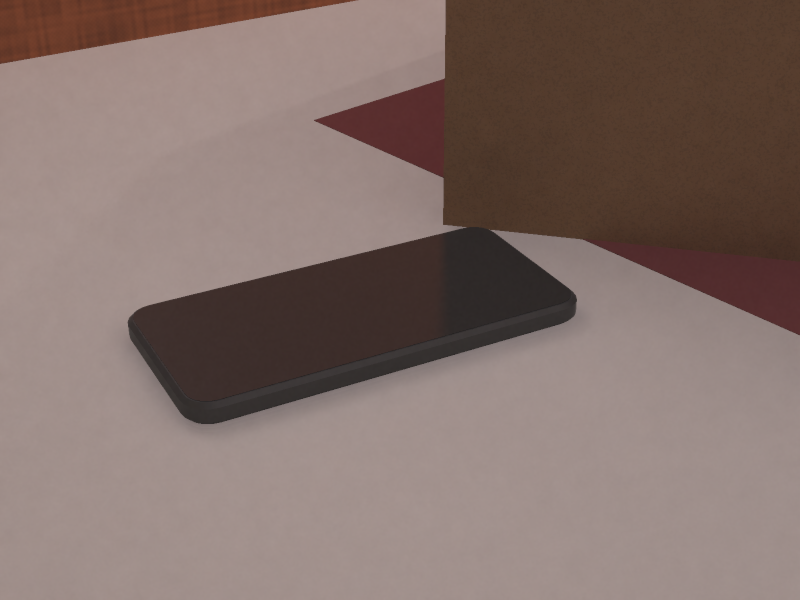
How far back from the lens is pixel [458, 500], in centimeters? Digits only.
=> 36.6
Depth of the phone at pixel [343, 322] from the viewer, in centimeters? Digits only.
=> 43.7
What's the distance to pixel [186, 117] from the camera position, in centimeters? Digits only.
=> 62.4
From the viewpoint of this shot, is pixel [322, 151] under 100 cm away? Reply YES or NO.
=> YES
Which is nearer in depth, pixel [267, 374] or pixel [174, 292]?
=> pixel [267, 374]
